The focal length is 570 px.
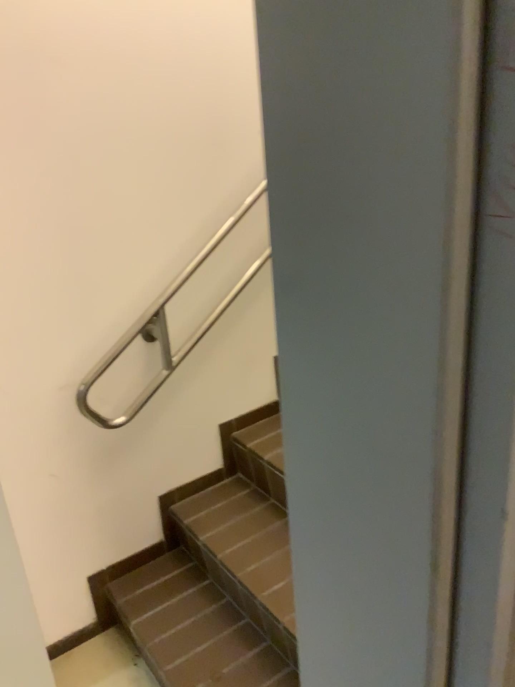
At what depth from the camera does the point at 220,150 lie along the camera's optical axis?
5.93 feet

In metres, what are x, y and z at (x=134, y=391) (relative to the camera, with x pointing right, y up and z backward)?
(-0.39, -0.18, -1.84)

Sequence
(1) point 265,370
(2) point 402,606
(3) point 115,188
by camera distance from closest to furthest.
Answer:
(2) point 402,606 < (3) point 115,188 < (1) point 265,370

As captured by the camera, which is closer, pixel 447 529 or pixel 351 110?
pixel 351 110

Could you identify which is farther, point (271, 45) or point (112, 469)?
point (112, 469)

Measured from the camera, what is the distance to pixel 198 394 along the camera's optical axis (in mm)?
1993

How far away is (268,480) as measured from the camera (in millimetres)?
1965

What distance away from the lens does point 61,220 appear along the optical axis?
1.57 m

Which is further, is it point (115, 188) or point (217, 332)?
point (217, 332)

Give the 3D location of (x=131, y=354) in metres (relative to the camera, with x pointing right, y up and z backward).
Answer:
(-0.39, -0.06, -1.80)

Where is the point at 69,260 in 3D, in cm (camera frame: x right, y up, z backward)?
(-52, 21, -161)

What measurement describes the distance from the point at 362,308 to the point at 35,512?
1581mm

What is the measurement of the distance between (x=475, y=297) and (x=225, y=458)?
1.83 meters

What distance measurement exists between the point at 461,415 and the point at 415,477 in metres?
0.07

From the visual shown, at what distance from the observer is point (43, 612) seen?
1.83 m

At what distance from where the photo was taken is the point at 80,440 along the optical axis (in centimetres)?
176

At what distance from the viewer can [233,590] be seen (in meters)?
1.70

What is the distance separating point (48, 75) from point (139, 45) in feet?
0.89

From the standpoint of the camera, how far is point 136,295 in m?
1.76

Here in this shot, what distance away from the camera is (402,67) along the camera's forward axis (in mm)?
364

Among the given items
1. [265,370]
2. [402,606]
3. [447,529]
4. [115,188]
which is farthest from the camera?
[265,370]

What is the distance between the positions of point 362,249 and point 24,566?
169 centimetres

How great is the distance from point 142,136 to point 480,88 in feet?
4.72
